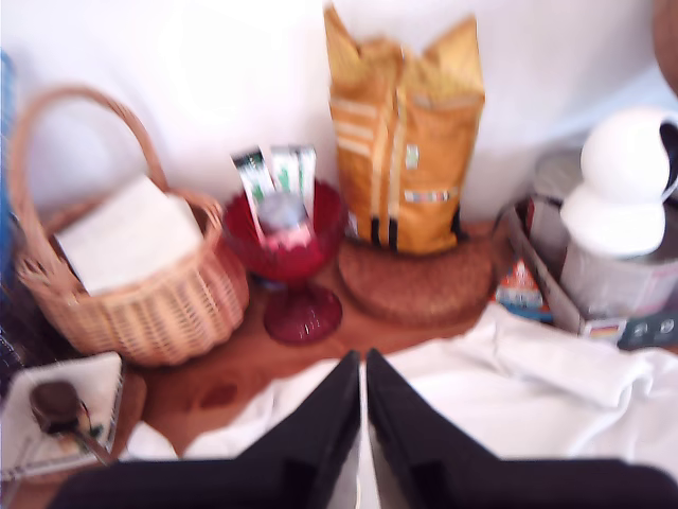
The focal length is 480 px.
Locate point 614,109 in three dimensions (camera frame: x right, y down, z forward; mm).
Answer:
(327, -173, 579)

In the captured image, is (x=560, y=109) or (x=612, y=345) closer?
(x=612, y=345)

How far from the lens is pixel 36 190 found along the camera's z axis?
56.7 centimetres

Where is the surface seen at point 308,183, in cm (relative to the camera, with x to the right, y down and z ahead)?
(-3.5, -7.2, 49.7)

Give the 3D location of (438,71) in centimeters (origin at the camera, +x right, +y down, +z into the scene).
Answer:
(8.3, -15.8, 41.8)

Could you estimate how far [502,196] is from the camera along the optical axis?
651mm

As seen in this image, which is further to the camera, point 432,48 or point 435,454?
point 432,48

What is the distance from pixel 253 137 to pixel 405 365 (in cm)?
30.5

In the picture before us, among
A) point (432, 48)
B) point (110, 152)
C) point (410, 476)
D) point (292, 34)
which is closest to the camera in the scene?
point (410, 476)

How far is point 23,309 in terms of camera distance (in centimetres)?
50.6

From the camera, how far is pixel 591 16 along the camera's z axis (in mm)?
504

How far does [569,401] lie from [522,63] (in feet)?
1.171

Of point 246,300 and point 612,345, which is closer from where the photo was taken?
point 612,345

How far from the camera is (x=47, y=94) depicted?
40.7cm

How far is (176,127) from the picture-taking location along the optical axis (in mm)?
534

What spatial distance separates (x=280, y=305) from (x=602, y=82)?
1.486 feet

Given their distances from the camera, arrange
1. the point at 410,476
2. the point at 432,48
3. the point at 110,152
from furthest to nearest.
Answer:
1. the point at 110,152
2. the point at 432,48
3. the point at 410,476

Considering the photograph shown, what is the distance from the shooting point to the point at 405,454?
0.261 ft

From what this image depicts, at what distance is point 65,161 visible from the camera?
548mm

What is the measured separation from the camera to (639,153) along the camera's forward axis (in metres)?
0.370

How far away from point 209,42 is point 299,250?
0.230 meters

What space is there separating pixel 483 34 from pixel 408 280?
0.274m

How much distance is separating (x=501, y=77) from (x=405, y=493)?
1.786 ft
